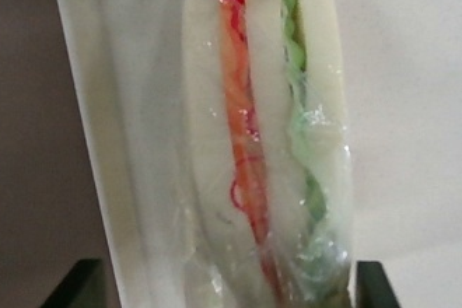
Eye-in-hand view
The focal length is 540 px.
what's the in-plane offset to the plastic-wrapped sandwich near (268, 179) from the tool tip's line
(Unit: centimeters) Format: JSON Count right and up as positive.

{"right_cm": 1.0, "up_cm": 3.3}

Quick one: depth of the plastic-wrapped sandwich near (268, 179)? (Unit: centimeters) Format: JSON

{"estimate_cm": 15.0}

